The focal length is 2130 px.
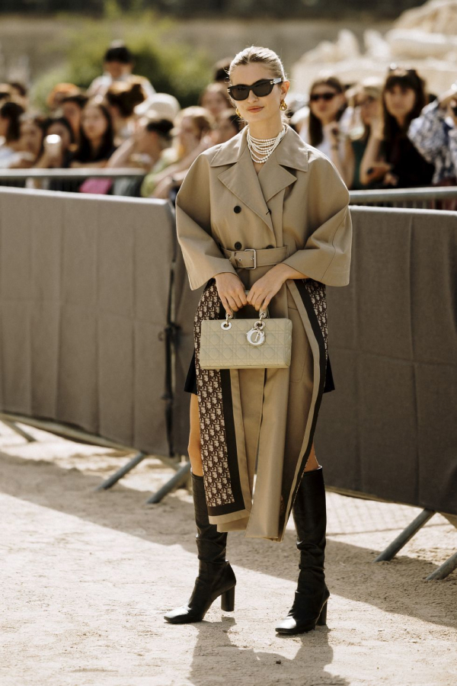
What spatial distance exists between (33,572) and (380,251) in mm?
2137

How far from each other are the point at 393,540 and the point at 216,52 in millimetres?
66699

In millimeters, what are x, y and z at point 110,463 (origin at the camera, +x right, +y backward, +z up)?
(-773, -13933, -788)

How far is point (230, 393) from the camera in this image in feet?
25.4

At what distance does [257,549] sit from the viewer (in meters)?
10.3

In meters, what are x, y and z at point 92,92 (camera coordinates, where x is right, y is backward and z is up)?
(-1.48, -23.25, 2.73)

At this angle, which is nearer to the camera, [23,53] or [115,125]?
[115,125]

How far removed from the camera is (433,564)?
9.89m

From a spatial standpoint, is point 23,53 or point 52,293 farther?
point 23,53

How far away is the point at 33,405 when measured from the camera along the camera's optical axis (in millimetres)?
13552

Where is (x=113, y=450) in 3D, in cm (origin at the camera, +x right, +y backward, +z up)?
(-80, -1470, -74)

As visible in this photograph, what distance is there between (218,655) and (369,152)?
24.2 ft

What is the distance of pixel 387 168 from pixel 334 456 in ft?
13.6

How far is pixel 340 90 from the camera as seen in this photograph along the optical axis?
15.7 m

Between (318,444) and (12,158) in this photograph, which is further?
(12,158)

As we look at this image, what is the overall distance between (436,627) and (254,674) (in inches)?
47.3

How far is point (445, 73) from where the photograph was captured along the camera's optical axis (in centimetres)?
2700

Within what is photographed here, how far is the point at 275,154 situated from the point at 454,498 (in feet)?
7.59

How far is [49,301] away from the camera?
13.1m

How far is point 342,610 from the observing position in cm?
858

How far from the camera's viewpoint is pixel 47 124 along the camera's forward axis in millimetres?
20589

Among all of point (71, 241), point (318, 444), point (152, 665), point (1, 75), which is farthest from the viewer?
point (1, 75)

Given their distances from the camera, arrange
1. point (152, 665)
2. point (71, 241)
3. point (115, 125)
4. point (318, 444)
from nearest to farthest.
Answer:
point (152, 665) < point (318, 444) < point (71, 241) < point (115, 125)
